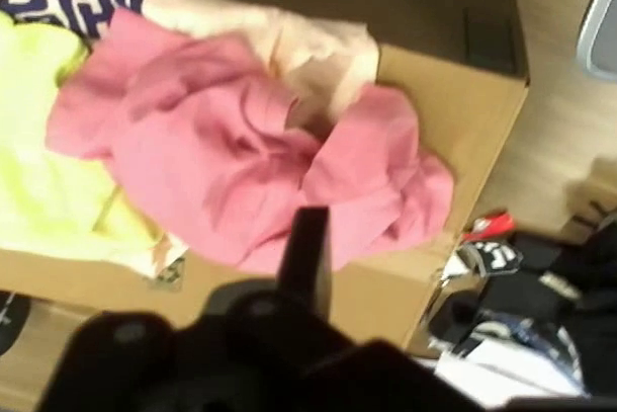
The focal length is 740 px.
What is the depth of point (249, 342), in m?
0.11
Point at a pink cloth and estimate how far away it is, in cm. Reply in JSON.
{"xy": [170, 109], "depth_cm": 42.8}
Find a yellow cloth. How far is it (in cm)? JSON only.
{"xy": [58, 211], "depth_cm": 51.1}
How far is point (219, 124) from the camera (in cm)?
43.6
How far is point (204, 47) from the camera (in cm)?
44.9
